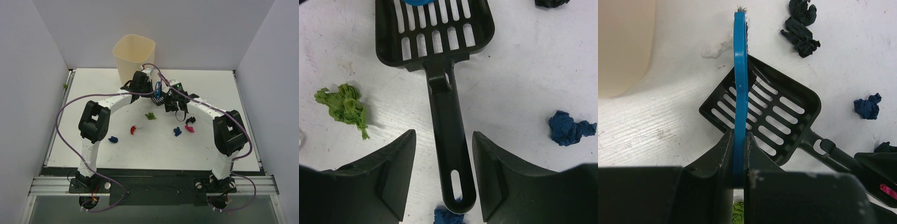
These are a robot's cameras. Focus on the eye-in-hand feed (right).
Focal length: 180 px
At what distance from the camera does the blue brush at x=740, y=79 appear? Give it in millimetres. No need to be exact. Answer in a sentence. -> It's about 143 mm away.
camera to the black slotted scoop at x=772, y=117 distance pls
Give it in millimetres. No need to be exact. Tell me briefly. -> 232 mm from the camera.
I'm trying to figure out if point x=799, y=70 or point x=649, y=97 is closer to the camera. Which? Answer in a sentence. -> Point x=649, y=97 is the nearer one.
depth from camera for point x=786, y=9
Give it in millimetres. No need to be exact. Answer in a sentence. -> Its depth is about 255 mm.
At what distance from the camera does point x=763, y=140 appear? Give it in millimetres. No need to be exact. Tell me briefly. -> Estimated at 227 mm.
I want to know how far point x=834, y=42 is from the camera. Give it in millimetres. No need to be exact. Answer in a sentence. -> Point x=834, y=42 sits about 278 mm away.
At what distance from the camera does point x=724, y=79 appear? Give it in millimetres. No need to be exact. Answer in a sentence. -> Its depth is about 225 mm.
If you stretched a string from the black slotted scoop at x=772, y=117 straight to the blue brush at x=740, y=79, how long would it be? Give it in millimetres. No need to be exact. Tell me briefly. -> Roughly 102 mm in a straight line.
